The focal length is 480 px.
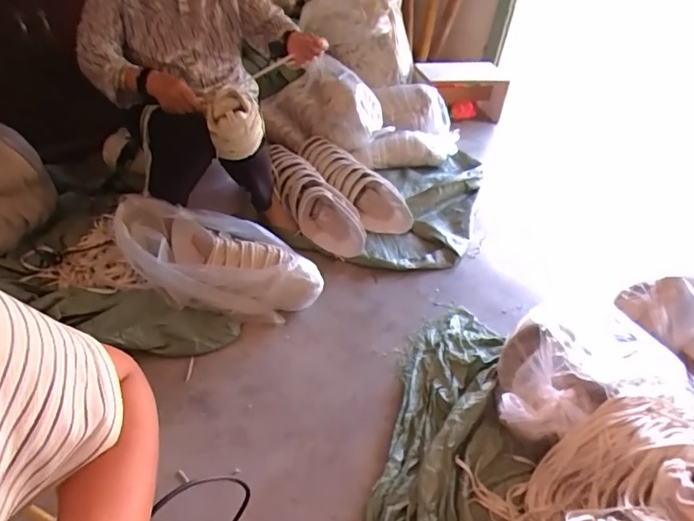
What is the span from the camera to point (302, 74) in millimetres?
1594

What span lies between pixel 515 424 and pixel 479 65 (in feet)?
5.526

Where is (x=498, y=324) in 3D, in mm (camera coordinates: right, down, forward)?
(409, 172, 1299)

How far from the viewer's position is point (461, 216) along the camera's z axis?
156.0 centimetres

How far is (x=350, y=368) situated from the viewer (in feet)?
3.761

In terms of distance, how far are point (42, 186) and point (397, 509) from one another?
3.766 ft

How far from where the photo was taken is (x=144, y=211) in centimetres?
114.8

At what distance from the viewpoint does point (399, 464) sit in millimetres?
953

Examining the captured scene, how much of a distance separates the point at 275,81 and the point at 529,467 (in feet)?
4.688

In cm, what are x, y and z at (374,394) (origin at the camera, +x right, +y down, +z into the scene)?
(6.3, 30.5, 109.0)

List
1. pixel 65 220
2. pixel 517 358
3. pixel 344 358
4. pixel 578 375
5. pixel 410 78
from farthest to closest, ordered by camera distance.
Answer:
pixel 410 78 > pixel 65 220 > pixel 344 358 > pixel 517 358 > pixel 578 375

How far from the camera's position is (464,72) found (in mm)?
2070

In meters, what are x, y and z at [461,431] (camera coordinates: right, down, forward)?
(0.230, 0.343, 0.966)

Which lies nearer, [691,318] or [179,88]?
[179,88]

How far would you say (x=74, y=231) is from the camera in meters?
1.259

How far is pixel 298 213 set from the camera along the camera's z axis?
141.7 cm

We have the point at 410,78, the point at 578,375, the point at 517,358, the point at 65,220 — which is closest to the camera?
the point at 578,375

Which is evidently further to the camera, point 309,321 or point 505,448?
point 309,321

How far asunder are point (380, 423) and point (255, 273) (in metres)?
0.445

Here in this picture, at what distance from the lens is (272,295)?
1.180 metres

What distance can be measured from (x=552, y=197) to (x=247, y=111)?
1430mm

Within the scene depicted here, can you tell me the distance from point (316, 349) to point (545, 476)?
0.558 metres

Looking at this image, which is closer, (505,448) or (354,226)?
(505,448)
